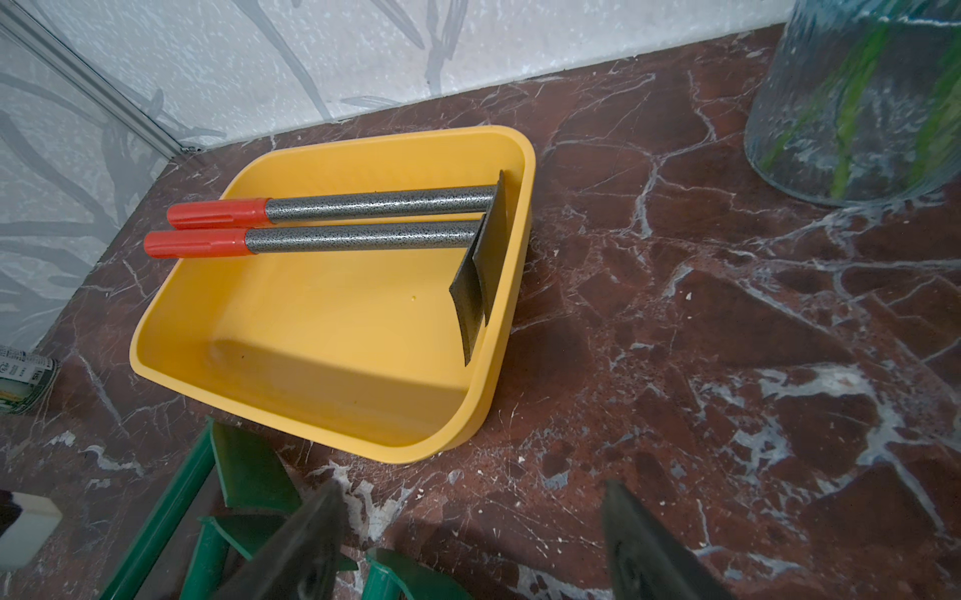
the red handle @ column 221, row 213 in-plane gripper correction: 9.6 in left, 0.5 in up.
claw tip to the green shaft @ column 168, row 511 distance: 13.0 in.
fingertips to the shallow yellow plastic storage box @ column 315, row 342 along approach axis: 8.5 in.
the shallow yellow plastic storage box left-right offset relative to the gripper: 6.1 in left.
remaining gripper advance to the red handle @ column 221, row 213: 10.5 in.
